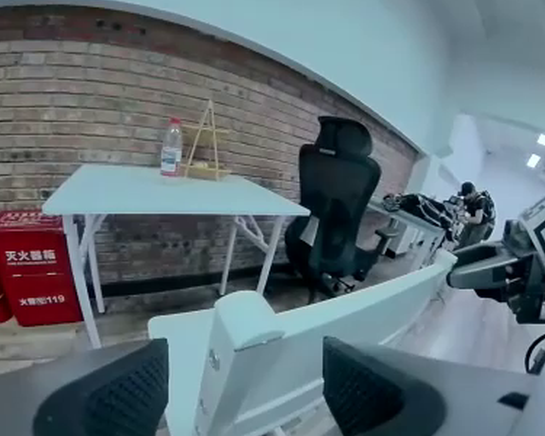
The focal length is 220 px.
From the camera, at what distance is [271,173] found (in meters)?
1.387

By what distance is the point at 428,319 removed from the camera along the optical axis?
5.476ft

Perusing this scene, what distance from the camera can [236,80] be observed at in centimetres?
103.9

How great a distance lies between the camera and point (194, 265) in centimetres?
129.1

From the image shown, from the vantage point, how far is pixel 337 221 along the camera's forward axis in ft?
3.728

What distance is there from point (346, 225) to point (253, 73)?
0.943m

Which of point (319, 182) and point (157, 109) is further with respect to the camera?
point (319, 182)

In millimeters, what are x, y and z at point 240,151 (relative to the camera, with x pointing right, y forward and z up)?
(-175, 1209, 375)

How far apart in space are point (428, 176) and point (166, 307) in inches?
123.30

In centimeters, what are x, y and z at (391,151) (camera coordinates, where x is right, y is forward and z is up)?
(125.4, 217.3, 69.8)

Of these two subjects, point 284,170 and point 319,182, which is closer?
point 319,182

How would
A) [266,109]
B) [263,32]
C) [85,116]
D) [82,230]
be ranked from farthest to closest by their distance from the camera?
[266,109], [263,32], [82,230], [85,116]

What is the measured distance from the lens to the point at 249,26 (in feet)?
2.778

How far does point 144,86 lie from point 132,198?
0.647 metres

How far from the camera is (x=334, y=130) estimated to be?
1015 millimetres

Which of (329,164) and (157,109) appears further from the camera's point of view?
(329,164)

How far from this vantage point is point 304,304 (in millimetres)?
1484

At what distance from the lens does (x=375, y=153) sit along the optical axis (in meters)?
2.003

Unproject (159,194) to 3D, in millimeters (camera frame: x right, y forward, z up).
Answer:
(-329, 592, 74)

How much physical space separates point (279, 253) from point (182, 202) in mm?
1251

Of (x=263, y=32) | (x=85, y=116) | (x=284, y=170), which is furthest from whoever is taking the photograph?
(x=284, y=170)

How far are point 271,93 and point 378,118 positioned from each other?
1046 mm

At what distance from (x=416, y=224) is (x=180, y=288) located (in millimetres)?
1790
